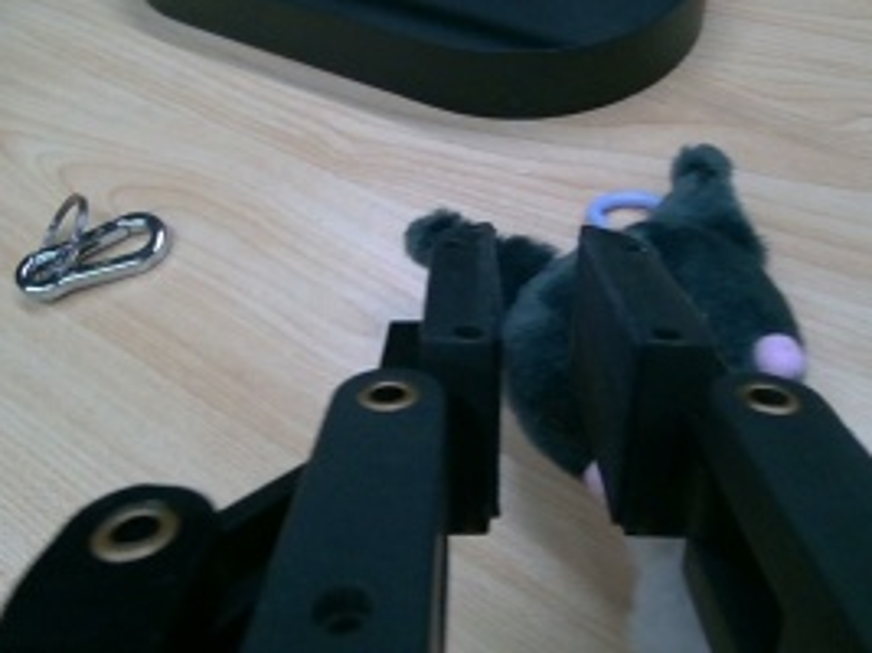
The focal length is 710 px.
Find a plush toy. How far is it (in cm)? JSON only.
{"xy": [700, 253], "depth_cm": 16.6}
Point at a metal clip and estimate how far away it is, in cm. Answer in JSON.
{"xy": [57, 269], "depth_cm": 22.9}
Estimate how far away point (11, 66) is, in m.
0.319
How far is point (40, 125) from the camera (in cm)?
29.0
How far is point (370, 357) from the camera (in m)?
0.208
